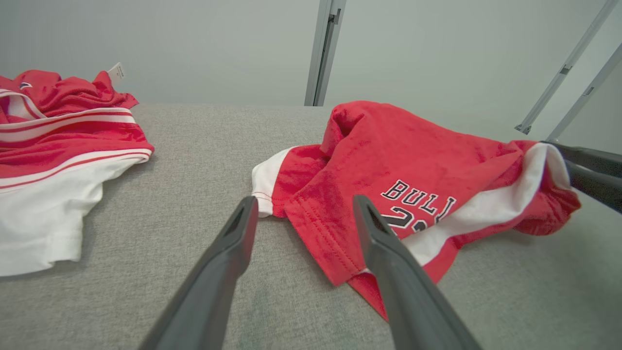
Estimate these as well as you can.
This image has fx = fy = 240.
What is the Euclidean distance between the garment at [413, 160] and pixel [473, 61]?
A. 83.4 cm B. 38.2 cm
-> A. 83.4 cm
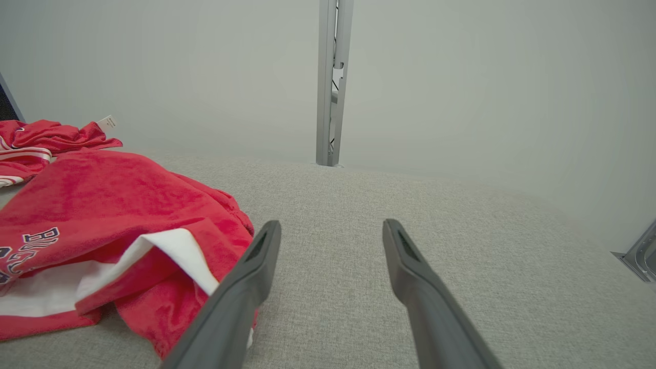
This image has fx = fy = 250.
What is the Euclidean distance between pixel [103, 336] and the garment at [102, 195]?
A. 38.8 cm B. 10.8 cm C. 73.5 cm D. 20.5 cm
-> B. 10.8 cm
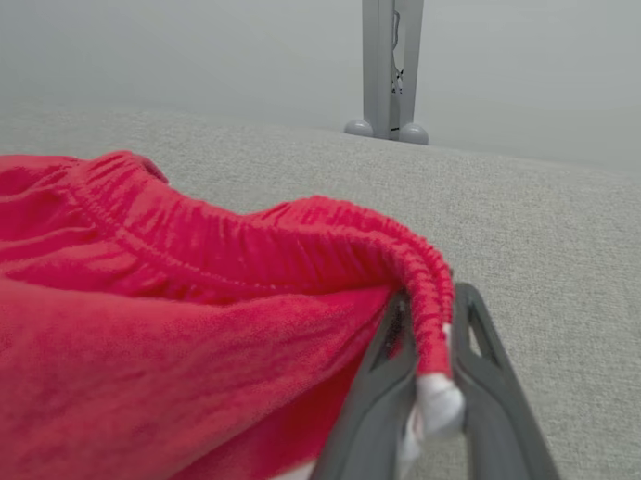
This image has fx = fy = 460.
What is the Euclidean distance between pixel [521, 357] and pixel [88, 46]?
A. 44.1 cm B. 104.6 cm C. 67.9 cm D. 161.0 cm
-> C. 67.9 cm
